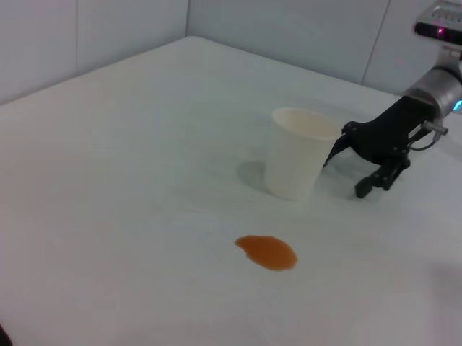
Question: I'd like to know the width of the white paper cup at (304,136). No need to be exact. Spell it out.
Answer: Two inches.

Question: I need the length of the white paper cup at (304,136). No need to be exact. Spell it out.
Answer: Four inches.

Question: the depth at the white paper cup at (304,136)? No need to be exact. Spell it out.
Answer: Sixteen inches.

